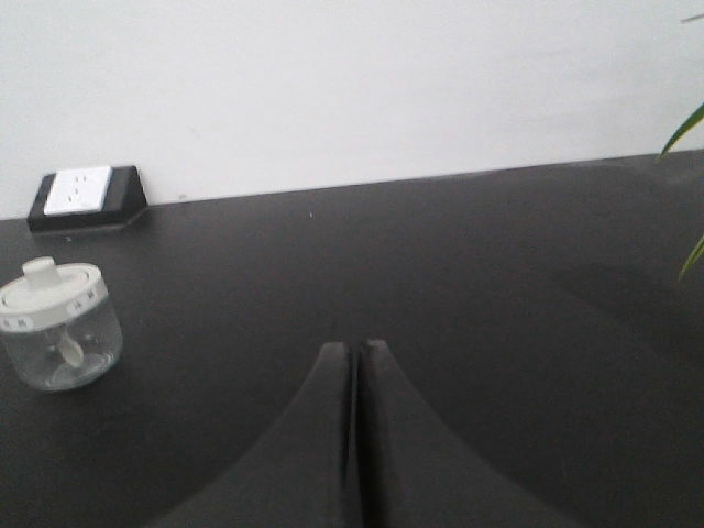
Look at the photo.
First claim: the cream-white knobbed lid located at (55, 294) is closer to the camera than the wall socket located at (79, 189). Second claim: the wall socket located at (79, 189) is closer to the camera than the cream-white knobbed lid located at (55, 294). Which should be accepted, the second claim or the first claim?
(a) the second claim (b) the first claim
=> b
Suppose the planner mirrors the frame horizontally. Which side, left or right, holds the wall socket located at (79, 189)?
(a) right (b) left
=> a
